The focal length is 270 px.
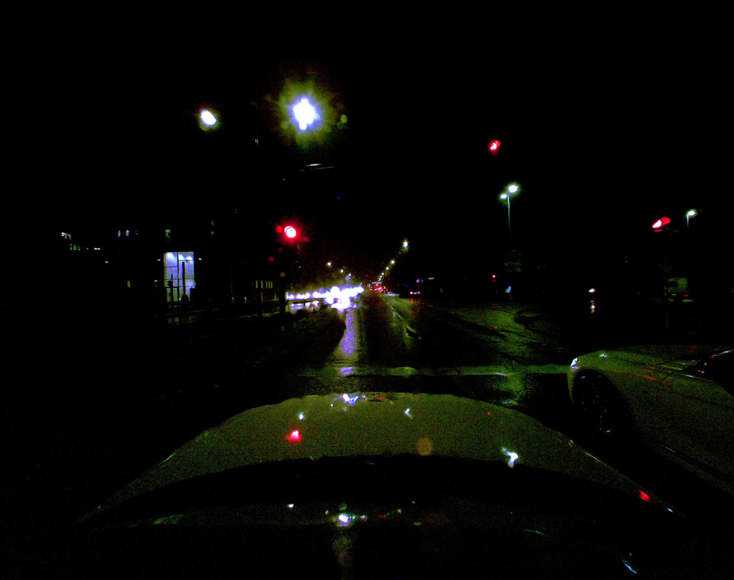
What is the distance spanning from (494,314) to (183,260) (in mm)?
29883

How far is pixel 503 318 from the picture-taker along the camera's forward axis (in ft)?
42.6

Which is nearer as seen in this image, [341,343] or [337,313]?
[341,343]

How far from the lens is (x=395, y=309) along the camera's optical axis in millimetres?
18899

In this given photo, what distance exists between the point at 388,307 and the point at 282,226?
1314 cm

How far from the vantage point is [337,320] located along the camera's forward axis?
521 inches

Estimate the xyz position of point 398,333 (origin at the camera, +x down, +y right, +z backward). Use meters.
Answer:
(1.53, 0.91, -9.53)

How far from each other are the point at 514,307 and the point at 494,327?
30.6 ft

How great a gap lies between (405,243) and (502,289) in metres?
19.3

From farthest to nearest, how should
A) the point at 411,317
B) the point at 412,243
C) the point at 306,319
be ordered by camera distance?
the point at 412,243 → the point at 411,317 → the point at 306,319

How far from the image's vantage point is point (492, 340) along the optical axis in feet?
25.9

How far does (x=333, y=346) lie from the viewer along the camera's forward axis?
7.54 metres

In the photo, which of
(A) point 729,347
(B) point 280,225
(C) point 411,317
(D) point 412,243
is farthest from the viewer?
(D) point 412,243

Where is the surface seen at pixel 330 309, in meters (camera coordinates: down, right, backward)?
(1.30, -2.63, -17.22)

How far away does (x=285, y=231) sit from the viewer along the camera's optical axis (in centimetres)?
878

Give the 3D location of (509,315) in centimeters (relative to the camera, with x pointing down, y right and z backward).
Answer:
(140, 712, -1419)

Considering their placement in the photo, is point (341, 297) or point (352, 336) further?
point (341, 297)

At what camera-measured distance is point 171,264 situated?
27892 millimetres

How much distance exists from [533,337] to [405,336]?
150 inches

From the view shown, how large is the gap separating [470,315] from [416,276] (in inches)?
1519

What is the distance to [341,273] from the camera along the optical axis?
42288 millimetres

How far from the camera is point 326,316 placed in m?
13.3

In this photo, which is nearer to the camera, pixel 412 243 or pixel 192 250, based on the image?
pixel 192 250
